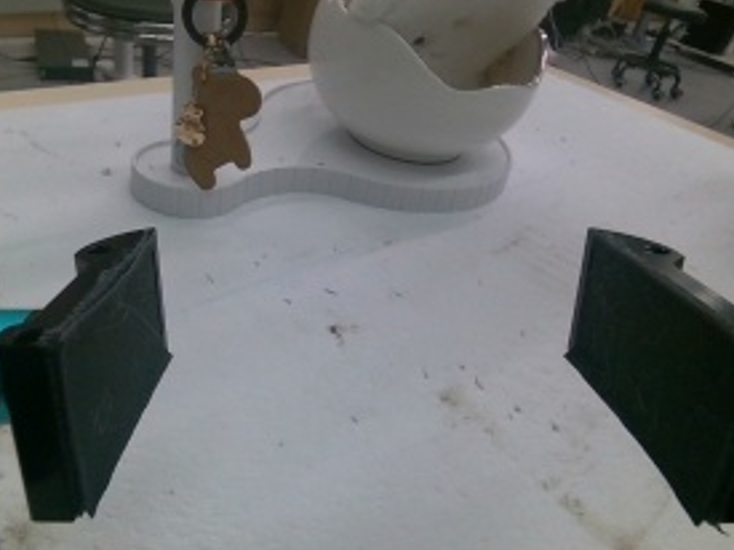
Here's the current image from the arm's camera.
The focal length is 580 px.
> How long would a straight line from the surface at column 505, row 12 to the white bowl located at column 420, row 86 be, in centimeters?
roughly 7.2 cm
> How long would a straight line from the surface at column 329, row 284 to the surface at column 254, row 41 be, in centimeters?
roughly 272.3 cm
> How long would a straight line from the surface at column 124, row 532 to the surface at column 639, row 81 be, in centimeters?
roughly 386.2 cm
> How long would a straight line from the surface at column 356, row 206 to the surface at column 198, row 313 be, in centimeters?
roughly 12.5 cm
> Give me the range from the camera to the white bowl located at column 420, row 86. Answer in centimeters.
roughly 29.2 cm
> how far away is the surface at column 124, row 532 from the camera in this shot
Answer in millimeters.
roughly 152 mm
